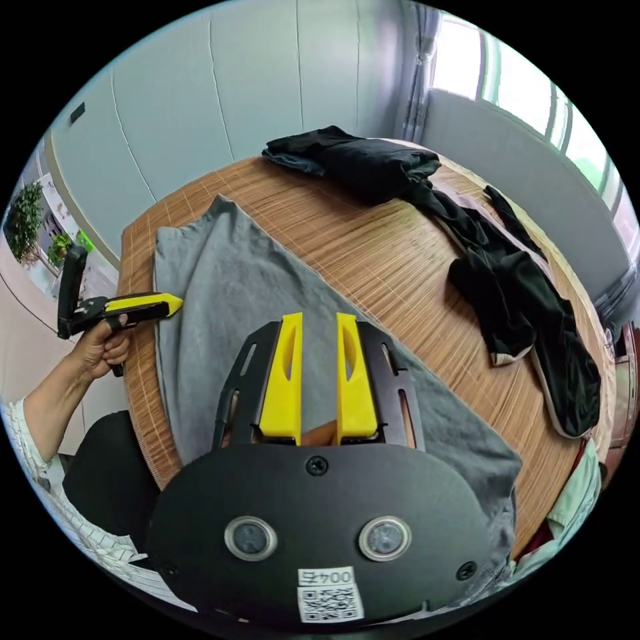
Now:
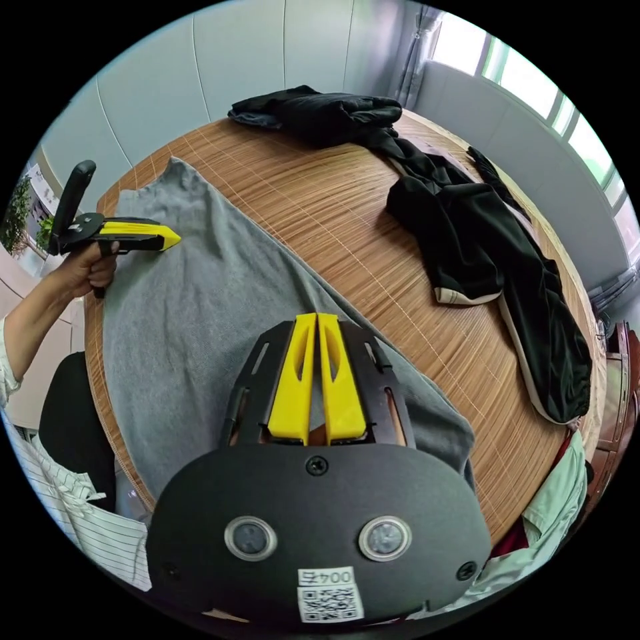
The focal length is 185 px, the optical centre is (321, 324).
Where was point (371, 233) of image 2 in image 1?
[443, 306]
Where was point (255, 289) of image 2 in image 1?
hidden
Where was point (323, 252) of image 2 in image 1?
[412, 331]
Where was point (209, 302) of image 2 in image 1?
[319, 388]
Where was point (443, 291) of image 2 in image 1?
[498, 356]
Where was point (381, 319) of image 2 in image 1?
[460, 387]
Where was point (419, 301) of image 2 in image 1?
[481, 366]
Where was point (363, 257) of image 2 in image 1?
[442, 332]
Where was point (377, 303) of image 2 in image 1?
[456, 374]
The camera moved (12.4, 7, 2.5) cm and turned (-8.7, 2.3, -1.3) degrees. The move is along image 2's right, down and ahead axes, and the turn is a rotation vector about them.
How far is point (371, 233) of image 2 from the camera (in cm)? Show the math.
Match in image 1: (443, 306)
Lens distortion: too large to triangulate
Depth ≈ 25.5 cm
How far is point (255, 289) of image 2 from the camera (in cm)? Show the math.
Match in image 1: hidden, so can't triangulate
Depth ≈ 20.9 cm
